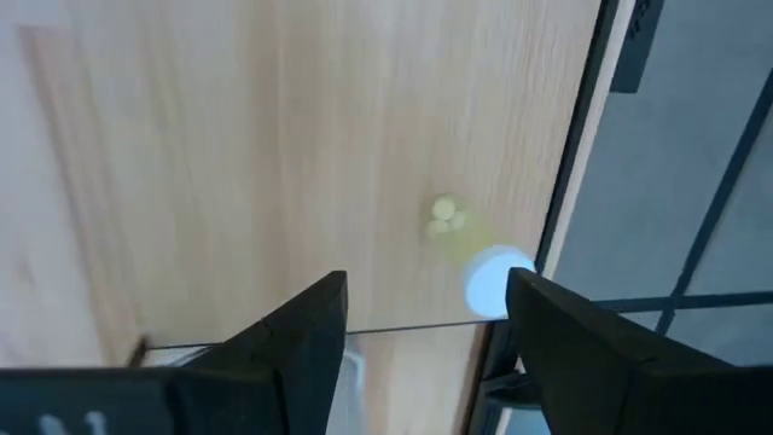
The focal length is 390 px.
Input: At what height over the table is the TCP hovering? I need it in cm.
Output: To bring its tips level with the table, the hand must descend 7.8 centimeters.
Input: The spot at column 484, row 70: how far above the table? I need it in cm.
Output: The spot at column 484, row 70 is 0.0 centimeters above the table.
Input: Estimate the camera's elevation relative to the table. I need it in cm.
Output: The camera is 16.5 centimeters above the table.
